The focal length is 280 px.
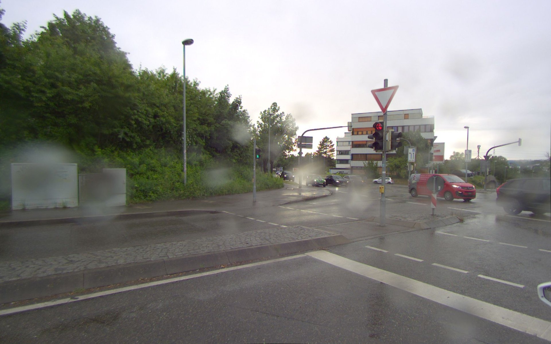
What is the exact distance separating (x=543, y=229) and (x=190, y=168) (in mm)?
15019

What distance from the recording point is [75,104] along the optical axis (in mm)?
12773

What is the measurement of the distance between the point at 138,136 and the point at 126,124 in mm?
1838

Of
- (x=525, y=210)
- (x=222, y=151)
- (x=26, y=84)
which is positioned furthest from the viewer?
(x=222, y=151)

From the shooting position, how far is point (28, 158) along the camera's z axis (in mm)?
11098

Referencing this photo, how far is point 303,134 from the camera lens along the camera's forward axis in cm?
2951

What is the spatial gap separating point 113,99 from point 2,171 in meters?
5.43

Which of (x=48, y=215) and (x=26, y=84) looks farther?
(x=26, y=84)

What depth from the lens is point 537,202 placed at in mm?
11735

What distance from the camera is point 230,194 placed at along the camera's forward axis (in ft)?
55.5

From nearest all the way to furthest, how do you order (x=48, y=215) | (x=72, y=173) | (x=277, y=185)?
(x=48, y=215)
(x=72, y=173)
(x=277, y=185)

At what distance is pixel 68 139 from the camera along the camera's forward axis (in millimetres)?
13693

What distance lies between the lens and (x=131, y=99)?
48.3ft

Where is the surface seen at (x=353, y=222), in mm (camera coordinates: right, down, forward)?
(2347, 1437, 8731)

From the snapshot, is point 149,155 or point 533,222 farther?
point 149,155

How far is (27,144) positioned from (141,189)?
15.8ft

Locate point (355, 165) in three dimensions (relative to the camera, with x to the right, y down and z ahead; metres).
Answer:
(20.16, -2.05, 73.25)

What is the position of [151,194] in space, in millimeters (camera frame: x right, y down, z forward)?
(-5782, 919, 12975)

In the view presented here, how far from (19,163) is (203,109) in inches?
536

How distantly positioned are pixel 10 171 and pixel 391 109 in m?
12.5

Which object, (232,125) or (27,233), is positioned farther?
(232,125)

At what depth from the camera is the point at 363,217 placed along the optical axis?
975cm

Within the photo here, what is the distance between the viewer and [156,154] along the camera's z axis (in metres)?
17.0
